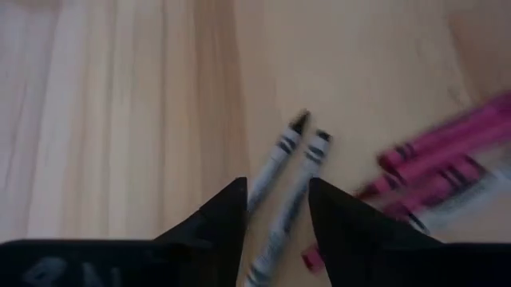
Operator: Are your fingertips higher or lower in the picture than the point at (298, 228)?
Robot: higher
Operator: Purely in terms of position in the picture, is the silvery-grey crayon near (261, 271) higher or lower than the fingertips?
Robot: lower
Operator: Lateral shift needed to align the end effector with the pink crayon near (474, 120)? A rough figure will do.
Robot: 3in right
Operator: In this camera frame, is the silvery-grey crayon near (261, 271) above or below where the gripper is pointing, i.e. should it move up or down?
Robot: down
